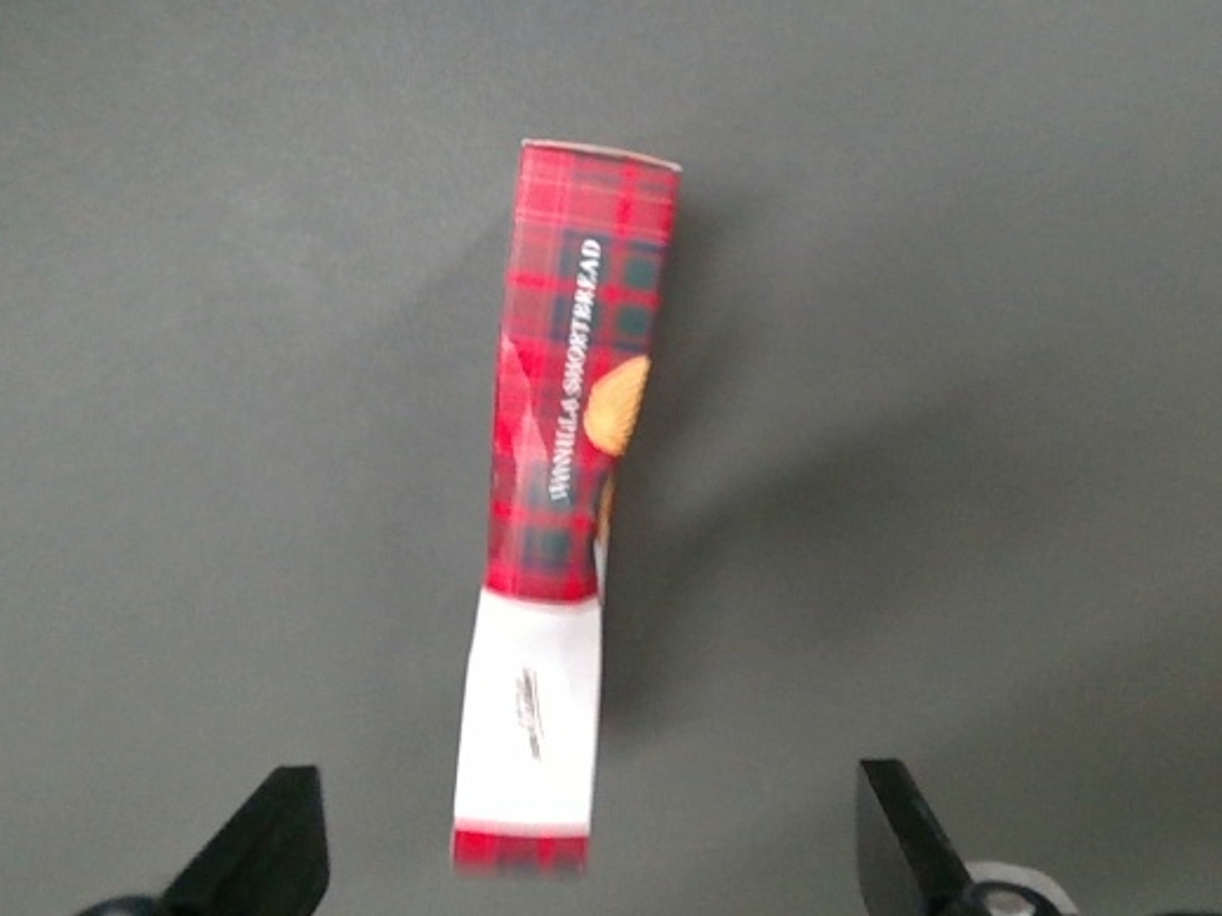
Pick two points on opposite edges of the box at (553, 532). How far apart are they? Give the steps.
Actual size ~ 20.9 cm
Edges: (512, 864), (602, 149)
Apparent size = sqrt((602 - 512)**2 + (864 - 149)**2) = 721 px
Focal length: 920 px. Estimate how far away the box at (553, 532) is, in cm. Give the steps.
Distance from the camera = focal length * actual size / apparent size = 920 * 20.9 / 721 = 26.7 cm
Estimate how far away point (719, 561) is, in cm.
35.9
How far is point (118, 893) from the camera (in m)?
0.368
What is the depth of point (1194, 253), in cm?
34.8
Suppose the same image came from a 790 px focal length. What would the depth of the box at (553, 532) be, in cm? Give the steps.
Distance from the camera = focal length * actual size / apparent size = 790 * 20.9 / 721 = 22.9 cm
